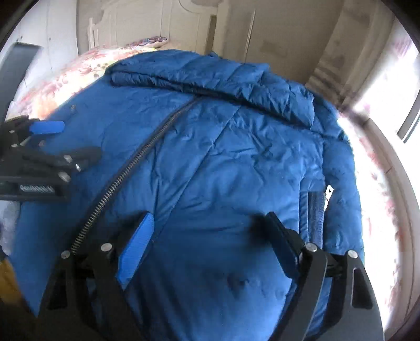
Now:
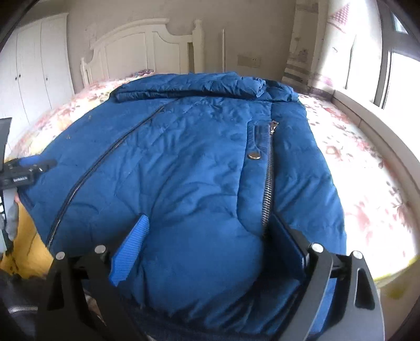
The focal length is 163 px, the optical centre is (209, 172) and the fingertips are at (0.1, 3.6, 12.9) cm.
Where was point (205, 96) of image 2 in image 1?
[238, 105]
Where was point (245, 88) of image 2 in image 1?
[298, 112]
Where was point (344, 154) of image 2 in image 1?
[375, 228]
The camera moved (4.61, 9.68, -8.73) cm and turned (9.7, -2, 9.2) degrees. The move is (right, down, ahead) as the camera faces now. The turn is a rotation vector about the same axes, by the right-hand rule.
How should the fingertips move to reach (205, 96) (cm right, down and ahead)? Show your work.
In image 1: (238, 105)
Lens distortion: too large to triangulate
Estimated depth ≈ 30.6 cm
Right of the camera ≈ -0.8 cm
Down from the camera ≈ -15.6 cm
From the fingertips = (right, down, depth) − fingertips = (-0.8, -15.6, 30.6) − (0.1, 3.6, 12.9) = (-0.9, -19.2, 17.7) cm
If I closed now, would that point be between the fingertips? no
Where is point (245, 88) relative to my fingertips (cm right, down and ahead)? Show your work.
In image 1: (298, 112)
Lens distortion: too large to triangulate
Estimated depth ≈ 28.8 cm
Right of the camera ≈ 7.1 cm
Down from the camera ≈ -16.9 cm
From the fingertips = (right, down, depth) − fingertips = (7.1, -16.9, 28.8) − (0.1, 3.6, 12.9) = (7.0, -20.5, 15.9) cm
If I closed now, would that point be between the fingertips? no
